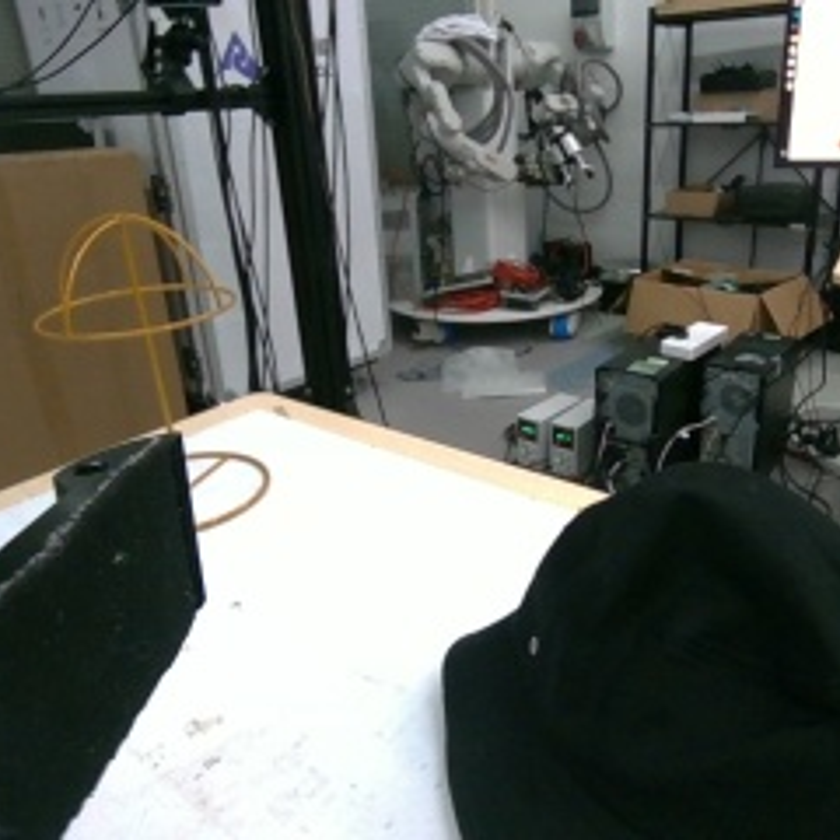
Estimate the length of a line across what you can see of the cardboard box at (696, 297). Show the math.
Physical size ≈ 65.2 cm
Endpoints: (631, 297), (817, 297)
Size in pixels = 817 − 631 = 186 px
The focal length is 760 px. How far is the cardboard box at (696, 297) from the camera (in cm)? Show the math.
Distance = focal length × physical size / size in pixels = 760 × 65.2 / 186 = 266.4 cm
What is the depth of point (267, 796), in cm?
39.6
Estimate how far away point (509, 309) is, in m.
3.140
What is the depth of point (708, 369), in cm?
186.3
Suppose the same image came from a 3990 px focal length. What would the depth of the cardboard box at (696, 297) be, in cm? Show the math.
Distance = focal length × physical size / size in pixels = 3990 × 65.2 / 186 = 1398.6 cm
